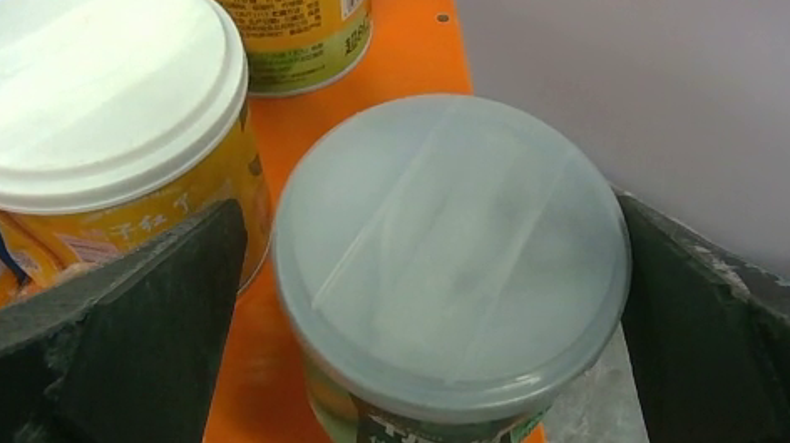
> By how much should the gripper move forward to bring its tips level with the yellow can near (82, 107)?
0.006 metres
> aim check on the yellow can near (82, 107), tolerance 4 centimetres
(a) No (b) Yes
(a)
